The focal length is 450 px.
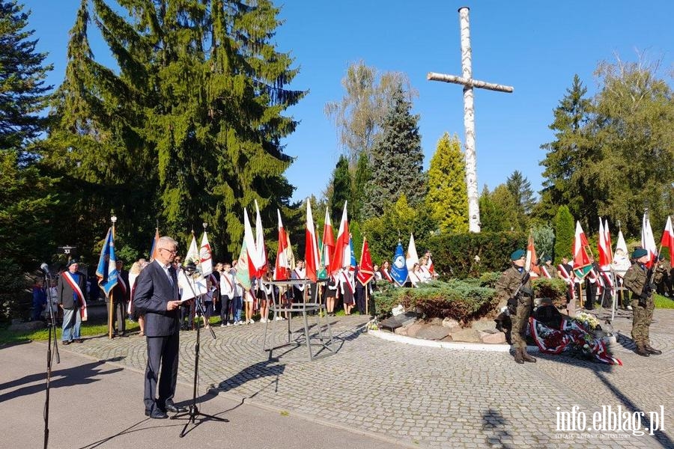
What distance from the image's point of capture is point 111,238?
39.5 ft

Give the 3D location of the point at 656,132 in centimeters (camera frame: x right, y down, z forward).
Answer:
(2220, -643, 3155)

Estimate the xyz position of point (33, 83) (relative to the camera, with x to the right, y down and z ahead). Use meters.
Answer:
(-16.77, -7.80, 25.06)

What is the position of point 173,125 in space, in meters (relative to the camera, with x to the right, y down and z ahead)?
(-7.21, -4.37, 19.98)

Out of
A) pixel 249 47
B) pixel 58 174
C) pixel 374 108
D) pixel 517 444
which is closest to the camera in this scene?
pixel 517 444

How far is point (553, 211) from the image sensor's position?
4503 cm

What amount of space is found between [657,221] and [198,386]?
3637 cm

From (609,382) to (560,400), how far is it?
1538 millimetres

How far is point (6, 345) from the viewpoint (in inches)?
422

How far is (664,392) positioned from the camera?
6.41 meters

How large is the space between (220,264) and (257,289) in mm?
1488

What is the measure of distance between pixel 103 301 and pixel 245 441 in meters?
21.6

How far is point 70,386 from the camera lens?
22.9 feet

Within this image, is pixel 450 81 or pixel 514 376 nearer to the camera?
pixel 514 376

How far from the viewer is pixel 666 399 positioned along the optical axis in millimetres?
6098

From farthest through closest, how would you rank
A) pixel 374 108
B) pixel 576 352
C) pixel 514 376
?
pixel 374 108 > pixel 576 352 > pixel 514 376

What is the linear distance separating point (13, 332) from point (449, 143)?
113 ft

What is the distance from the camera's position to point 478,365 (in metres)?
7.93

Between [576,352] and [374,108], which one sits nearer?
[576,352]

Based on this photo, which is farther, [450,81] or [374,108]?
[374,108]

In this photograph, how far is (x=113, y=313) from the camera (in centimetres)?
1177

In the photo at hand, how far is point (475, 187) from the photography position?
13.9 meters

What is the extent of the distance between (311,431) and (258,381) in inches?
89.0
